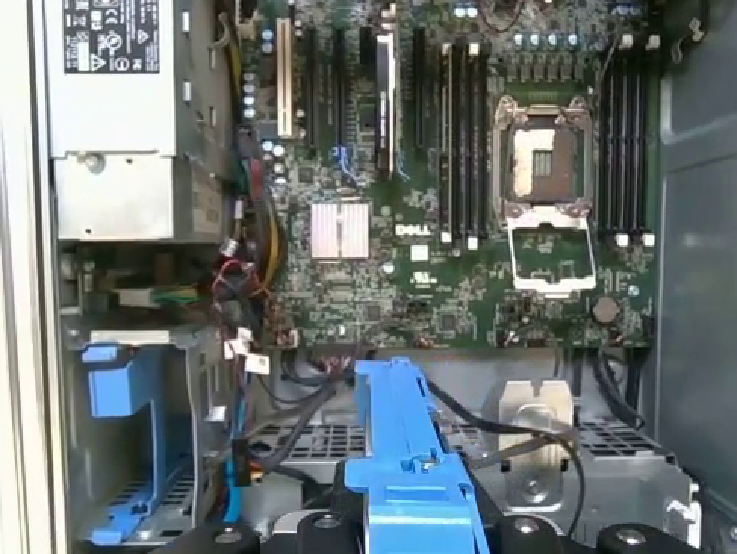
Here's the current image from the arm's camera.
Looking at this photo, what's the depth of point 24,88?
about 31.1 centimeters

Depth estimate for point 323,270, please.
about 47.0 centimeters

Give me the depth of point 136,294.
about 37.7 centimeters

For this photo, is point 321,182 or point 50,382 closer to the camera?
point 50,382

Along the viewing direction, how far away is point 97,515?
about 35.2 centimeters

